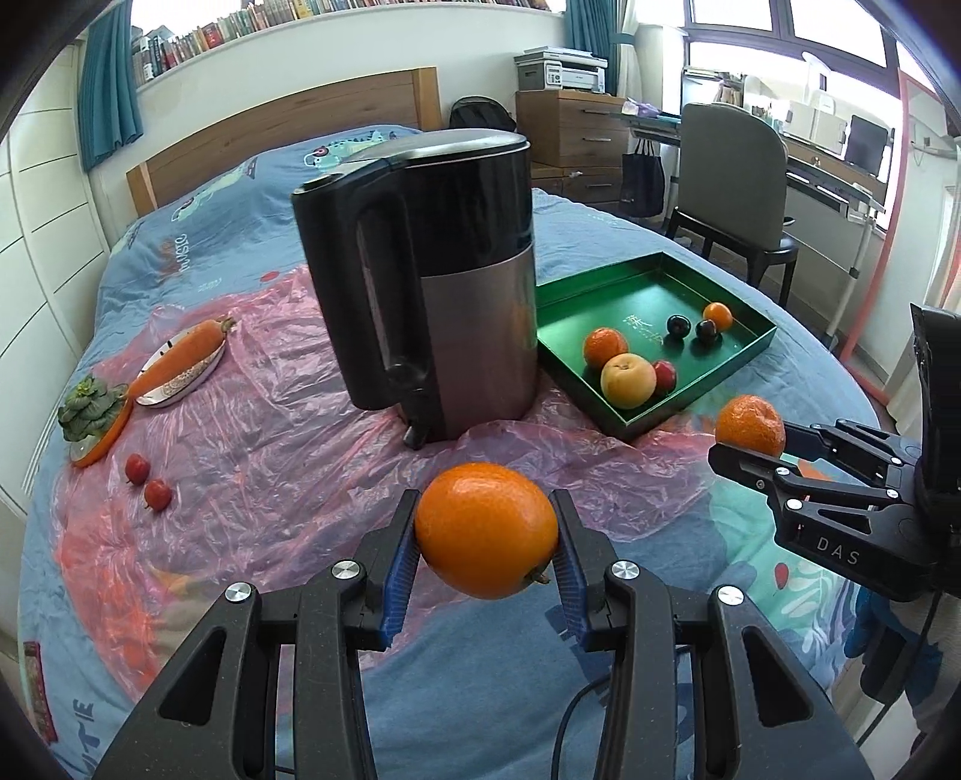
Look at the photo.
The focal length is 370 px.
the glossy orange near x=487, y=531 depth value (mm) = 89
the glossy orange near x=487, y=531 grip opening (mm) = 40
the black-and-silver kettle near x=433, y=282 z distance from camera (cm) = 22.0
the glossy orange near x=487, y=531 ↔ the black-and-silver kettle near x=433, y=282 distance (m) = 0.173
